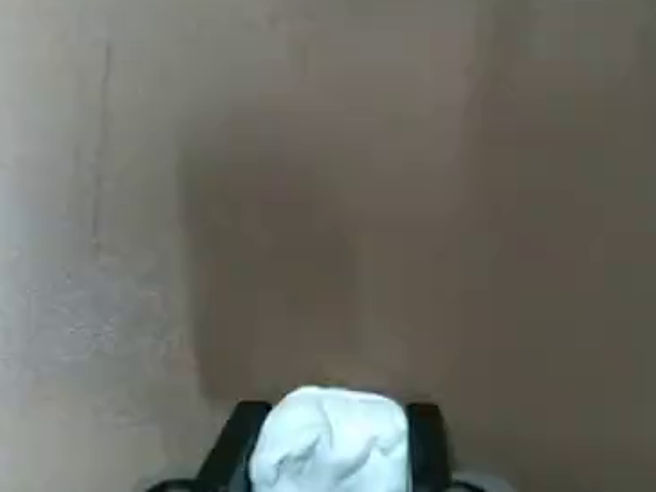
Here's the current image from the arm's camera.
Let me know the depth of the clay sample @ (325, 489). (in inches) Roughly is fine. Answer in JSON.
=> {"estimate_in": 6}
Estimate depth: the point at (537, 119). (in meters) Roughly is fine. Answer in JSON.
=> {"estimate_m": 0.14}
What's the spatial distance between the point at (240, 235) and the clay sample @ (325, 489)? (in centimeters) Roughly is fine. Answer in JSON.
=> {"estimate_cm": 5}
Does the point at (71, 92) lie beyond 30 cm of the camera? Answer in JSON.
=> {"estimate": false}
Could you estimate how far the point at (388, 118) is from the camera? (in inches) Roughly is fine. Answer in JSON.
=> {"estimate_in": 5}
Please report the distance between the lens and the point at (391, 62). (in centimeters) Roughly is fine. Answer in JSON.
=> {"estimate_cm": 14}
